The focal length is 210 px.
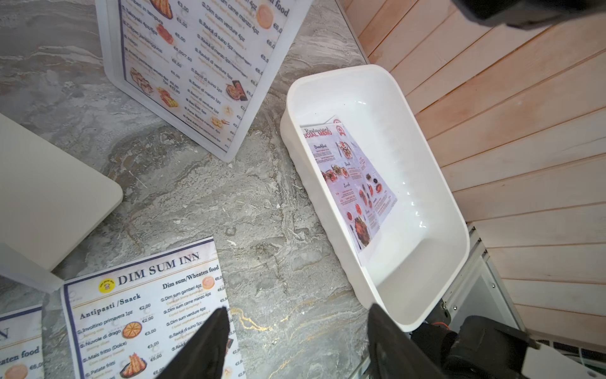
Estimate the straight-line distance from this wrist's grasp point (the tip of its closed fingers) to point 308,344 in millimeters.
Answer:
234

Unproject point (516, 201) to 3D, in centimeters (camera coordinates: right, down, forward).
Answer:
(44.8, 1.4, 43.3)

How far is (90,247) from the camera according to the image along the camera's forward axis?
215 mm

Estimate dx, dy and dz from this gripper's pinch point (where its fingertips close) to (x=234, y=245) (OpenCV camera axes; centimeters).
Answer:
(-8.1, 1.1, 17.7)

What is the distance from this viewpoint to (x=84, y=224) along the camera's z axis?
21.0cm

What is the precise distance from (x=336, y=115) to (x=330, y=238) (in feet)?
0.70

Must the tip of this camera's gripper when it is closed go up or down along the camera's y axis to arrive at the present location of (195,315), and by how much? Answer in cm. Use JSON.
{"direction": "down", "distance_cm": 7.7}

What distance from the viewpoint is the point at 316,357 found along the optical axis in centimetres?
28.4

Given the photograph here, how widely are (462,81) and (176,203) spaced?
0.55 metres

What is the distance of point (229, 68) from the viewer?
0.655 feet

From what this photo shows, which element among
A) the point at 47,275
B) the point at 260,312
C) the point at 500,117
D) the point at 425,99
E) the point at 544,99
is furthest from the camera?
the point at 425,99

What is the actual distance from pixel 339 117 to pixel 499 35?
0.29 metres

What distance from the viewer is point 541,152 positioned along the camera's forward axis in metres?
0.38

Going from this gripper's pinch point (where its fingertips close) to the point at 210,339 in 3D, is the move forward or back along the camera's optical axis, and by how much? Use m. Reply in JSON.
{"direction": "back", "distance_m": 0.021}

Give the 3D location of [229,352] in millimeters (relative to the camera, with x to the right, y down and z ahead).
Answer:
(-78, 172, 245)

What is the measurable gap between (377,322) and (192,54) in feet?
0.81

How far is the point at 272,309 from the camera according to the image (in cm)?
27.5

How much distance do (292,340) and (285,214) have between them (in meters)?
0.15

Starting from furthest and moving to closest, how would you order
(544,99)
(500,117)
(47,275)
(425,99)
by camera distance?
(425,99), (500,117), (544,99), (47,275)

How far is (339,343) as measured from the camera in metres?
0.30

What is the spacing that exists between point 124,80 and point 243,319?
0.30 metres

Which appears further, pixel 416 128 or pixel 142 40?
pixel 416 128

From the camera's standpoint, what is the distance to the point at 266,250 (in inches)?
11.34

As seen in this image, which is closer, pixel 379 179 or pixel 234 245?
pixel 234 245

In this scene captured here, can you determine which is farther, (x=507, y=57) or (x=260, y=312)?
(x=507, y=57)

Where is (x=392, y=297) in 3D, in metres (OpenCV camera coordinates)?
(0.146, 0.149, 0.326)

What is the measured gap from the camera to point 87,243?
8.45 inches
